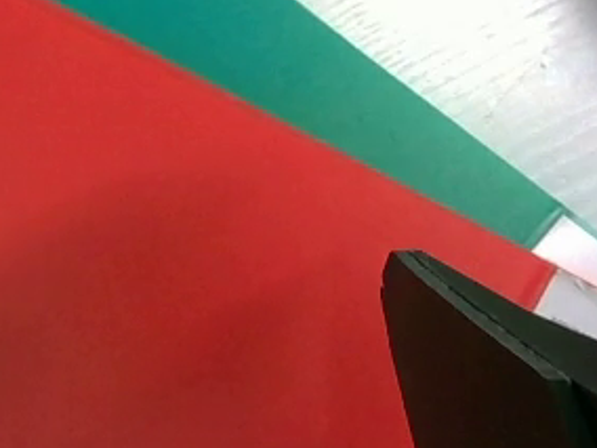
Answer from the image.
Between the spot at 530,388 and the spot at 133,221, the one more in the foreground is the spot at 530,388.
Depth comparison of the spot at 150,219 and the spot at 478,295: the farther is the spot at 150,219.
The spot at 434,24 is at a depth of 228 millimeters.
